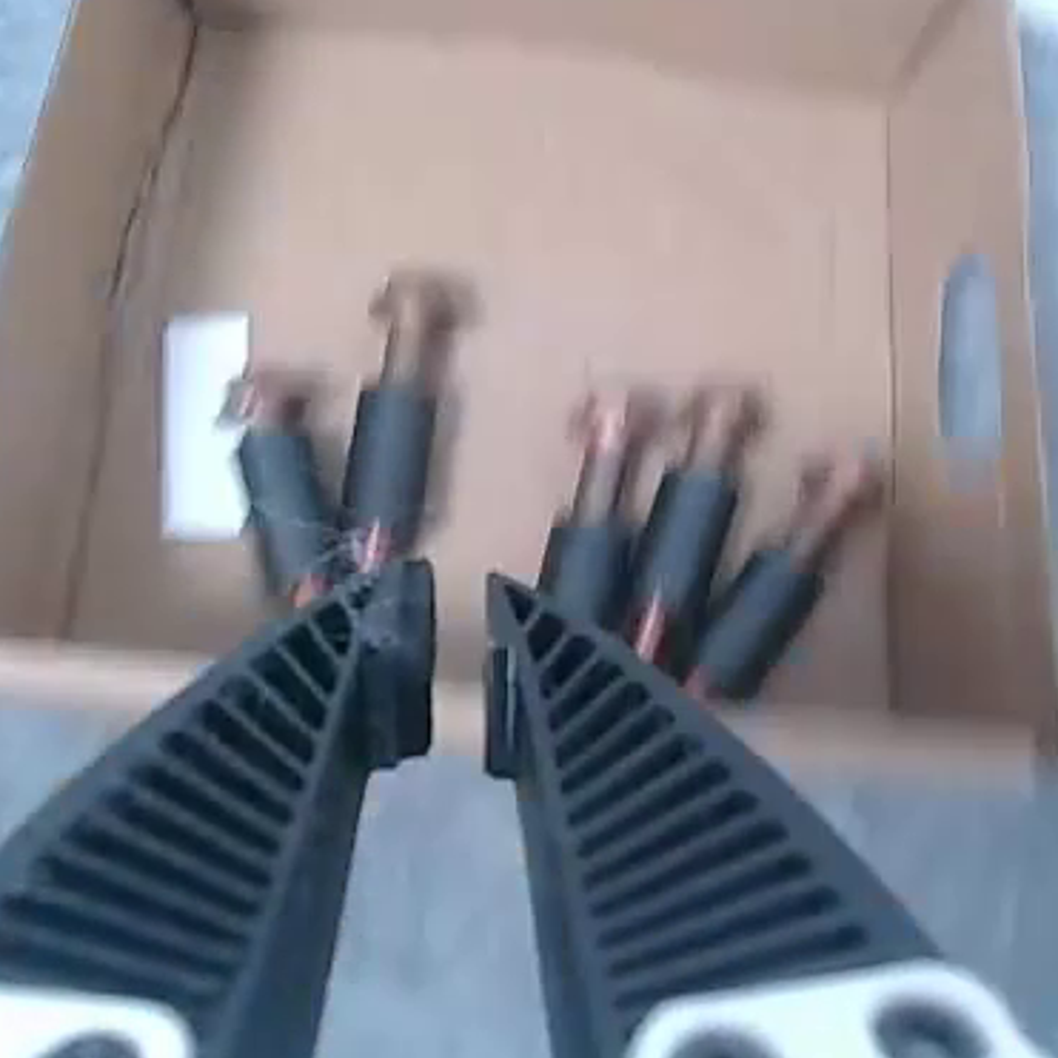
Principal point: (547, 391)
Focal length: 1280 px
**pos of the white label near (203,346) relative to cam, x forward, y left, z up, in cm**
30.0, 7.9, 1.1

